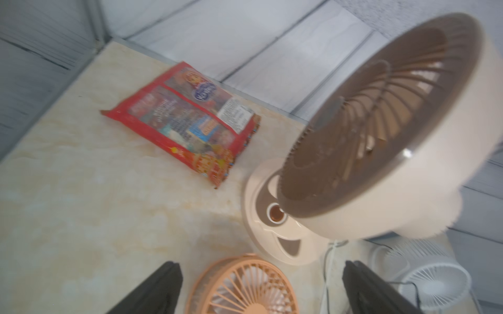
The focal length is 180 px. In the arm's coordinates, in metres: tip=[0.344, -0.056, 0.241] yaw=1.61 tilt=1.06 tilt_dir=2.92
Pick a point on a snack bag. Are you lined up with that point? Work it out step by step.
Snack bag: at (185, 122)
Spot straight below the gripper: (194, 266)
Gap right in the image ≈ -0.057 m
Gap up in the image ≈ 0.220 m
Image right, in the arm's axes = (cos(yaw), sin(yaw)) = (cos(1.61), sin(1.61)) = (-0.039, 0.999)
Image up, in the arm's axes = (-sin(yaw), cos(yaw)) = (-0.999, -0.039)
Move = gap right × image right + gap up × image up = -0.057 × (-0.039, 0.999) + 0.220 × (-0.999, -0.039) = (-0.218, -0.066) m
Goal = tip + move = (0.344, -0.056) + (-0.218, -0.066) = (0.126, -0.122) m
Distance to move = √((-0.218)² + (-0.066)²) = 0.228 m
Lined up (within 0.02 m)? 0.228 ≥ 0.02, so no
